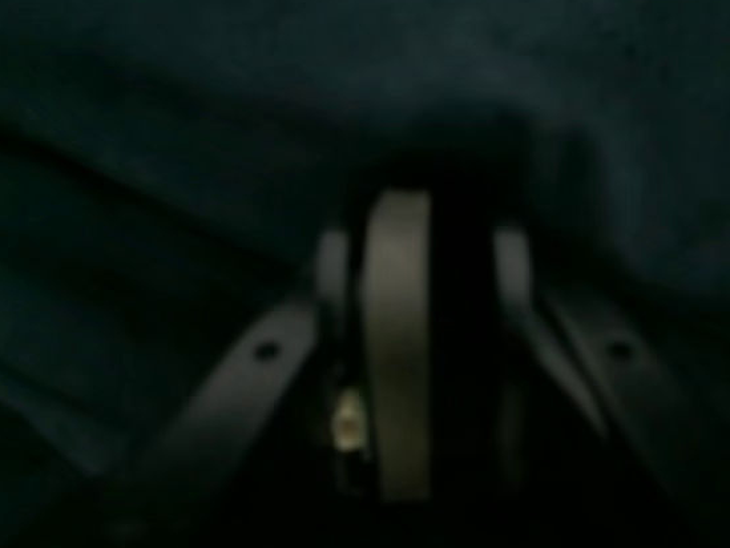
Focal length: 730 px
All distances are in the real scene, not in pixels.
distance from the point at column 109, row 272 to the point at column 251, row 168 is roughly 3.6 cm
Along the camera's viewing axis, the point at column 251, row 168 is 12.8 cm out.
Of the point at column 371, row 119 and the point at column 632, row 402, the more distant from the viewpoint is the point at column 371, row 119.
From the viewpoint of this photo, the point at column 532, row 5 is 11.0 cm away.
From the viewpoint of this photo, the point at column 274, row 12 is 12.4 cm away.
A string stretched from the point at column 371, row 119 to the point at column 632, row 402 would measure 7.0 cm.
